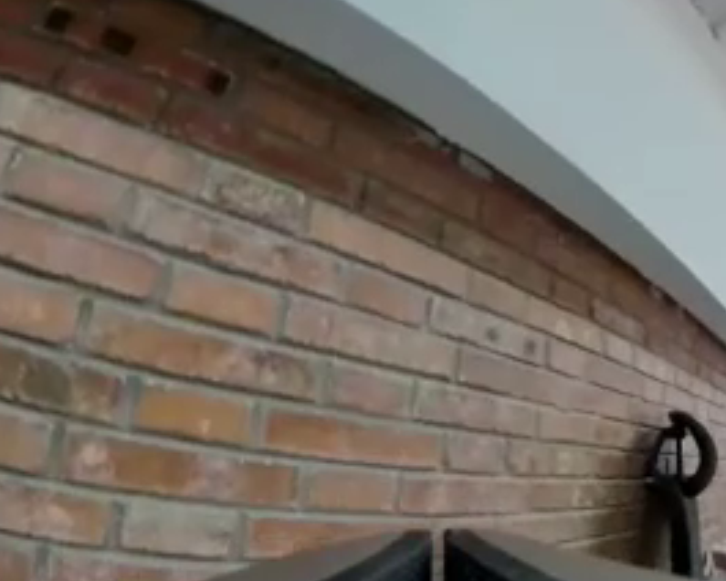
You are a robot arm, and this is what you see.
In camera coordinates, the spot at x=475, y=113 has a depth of 18.4 inches.
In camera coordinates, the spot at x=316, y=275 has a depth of 18.1 inches.
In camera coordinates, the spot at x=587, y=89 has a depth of 21.8 inches.
